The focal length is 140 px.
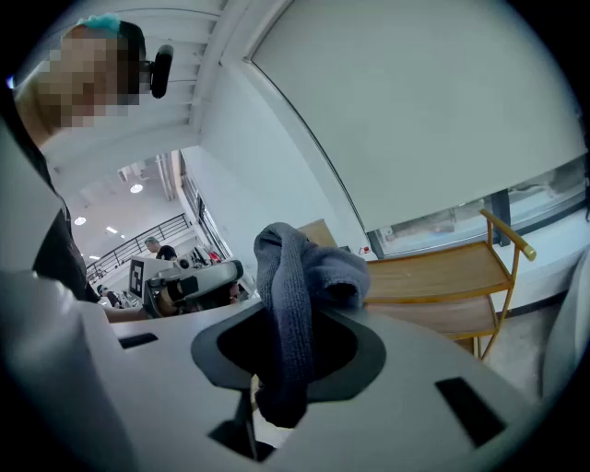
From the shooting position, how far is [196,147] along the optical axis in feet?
5.643

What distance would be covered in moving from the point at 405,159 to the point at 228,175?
1.581 meters

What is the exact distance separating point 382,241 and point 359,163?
26.32 inches

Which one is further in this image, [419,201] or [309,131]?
[309,131]

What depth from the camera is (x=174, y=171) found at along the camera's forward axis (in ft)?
13.944

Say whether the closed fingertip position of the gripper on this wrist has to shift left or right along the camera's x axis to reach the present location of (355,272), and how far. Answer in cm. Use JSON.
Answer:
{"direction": "right", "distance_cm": 5.7}

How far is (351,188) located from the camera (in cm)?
86.7

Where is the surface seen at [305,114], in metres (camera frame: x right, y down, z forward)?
(0.083, -0.833, 0.813)

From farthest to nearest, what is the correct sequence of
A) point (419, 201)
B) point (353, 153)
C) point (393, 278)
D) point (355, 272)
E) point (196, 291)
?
point (353, 153) → point (419, 201) → point (393, 278) → point (196, 291) → point (355, 272)

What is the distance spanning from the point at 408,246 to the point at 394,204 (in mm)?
469

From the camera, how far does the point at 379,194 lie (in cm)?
76.1

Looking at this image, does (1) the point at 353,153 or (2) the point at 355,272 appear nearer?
(2) the point at 355,272

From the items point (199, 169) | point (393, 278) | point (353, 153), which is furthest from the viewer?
point (199, 169)

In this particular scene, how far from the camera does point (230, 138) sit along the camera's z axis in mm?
1136

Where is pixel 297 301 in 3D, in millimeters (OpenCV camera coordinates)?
(2, 44, 82)

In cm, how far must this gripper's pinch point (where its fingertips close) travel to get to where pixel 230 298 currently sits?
11.4

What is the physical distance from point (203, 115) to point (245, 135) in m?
1.097

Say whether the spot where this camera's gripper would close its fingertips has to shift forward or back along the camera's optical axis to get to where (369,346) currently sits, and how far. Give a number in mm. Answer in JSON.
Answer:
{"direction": "back", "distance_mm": 58}

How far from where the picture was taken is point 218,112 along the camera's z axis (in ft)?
3.567

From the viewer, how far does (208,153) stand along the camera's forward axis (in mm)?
1531

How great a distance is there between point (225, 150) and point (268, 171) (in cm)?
71.9

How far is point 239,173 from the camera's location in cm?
126.3

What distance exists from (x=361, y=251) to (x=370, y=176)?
471mm

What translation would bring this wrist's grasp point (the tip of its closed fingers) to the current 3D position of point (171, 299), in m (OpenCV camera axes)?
(-0.151, 0.033, 0.028)

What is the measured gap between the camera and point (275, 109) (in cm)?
75.0

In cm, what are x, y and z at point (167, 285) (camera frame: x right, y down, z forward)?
(-16.0, 6.7, 13.4)
